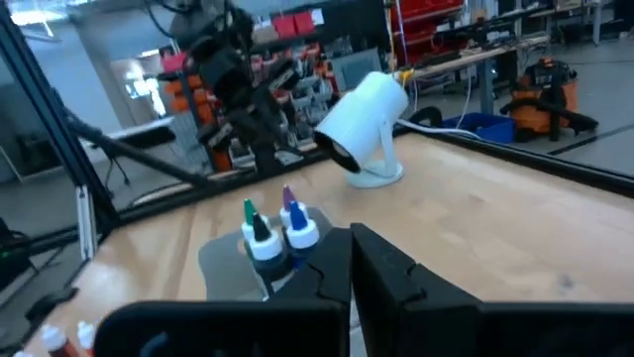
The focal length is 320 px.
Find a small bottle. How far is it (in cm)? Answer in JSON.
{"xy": [302, 232], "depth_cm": 27.8}
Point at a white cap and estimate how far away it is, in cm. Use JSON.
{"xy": [53, 337], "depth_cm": 33.1}
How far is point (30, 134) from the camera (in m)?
4.434
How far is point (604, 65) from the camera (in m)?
3.882
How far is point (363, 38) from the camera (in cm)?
367.2
